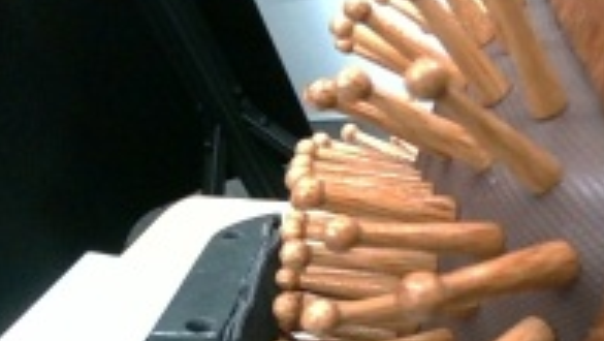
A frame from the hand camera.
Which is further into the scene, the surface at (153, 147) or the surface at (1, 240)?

surface at (153, 147)

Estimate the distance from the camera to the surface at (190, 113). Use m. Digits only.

1.63

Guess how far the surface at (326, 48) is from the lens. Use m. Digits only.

1.64

